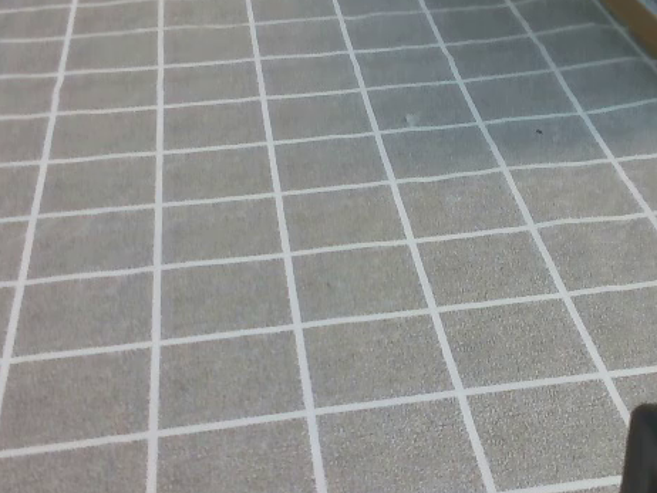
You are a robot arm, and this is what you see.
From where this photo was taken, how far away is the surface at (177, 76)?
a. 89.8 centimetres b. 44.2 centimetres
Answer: b.
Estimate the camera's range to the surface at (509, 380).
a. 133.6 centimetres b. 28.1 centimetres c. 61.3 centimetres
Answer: b.
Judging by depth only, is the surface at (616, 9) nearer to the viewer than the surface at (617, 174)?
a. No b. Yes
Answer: a.
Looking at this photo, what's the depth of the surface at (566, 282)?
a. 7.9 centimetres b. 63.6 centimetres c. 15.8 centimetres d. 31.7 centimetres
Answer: d.
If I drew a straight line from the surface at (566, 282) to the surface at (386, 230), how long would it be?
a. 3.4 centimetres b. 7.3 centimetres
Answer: b.
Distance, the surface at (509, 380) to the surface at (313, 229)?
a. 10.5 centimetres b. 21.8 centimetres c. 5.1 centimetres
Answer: a.
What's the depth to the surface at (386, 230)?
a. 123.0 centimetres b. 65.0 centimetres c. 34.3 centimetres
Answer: c.
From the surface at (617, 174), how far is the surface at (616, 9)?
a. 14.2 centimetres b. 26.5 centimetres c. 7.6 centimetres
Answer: a.
